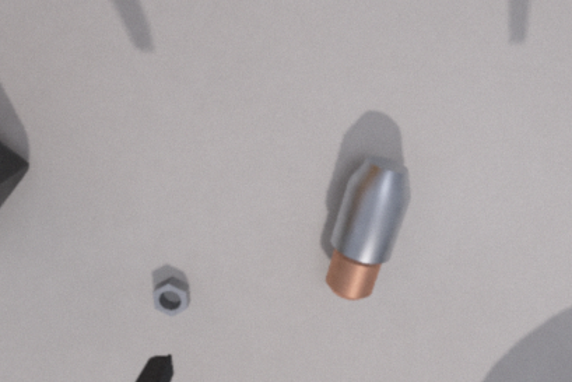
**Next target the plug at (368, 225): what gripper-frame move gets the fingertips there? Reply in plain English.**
About 1 mm to the left, 9 mm up and 45 mm forward.

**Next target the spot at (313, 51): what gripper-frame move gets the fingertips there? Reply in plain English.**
About 15 mm to the left, 49 mm up and 62 mm forward.

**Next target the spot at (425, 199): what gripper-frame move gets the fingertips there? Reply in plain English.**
About 16 mm to the right, 9 mm up and 62 mm forward.

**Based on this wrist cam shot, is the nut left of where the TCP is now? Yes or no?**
Yes

